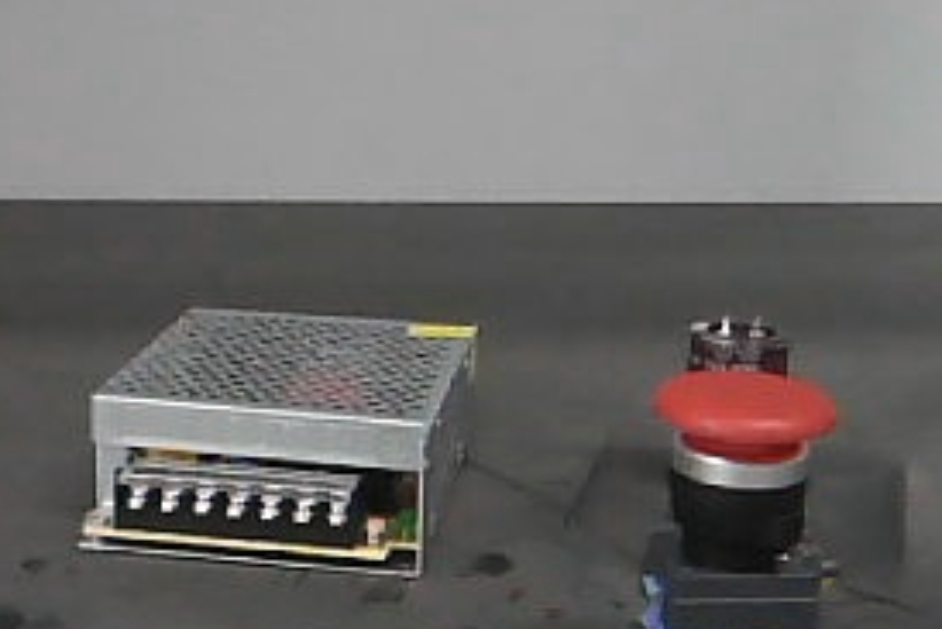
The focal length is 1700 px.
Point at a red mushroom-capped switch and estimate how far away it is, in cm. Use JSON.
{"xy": [734, 414], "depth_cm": 35.5}
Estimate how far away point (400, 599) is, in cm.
44.1
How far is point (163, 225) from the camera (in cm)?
89.4
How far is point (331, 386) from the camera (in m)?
0.49
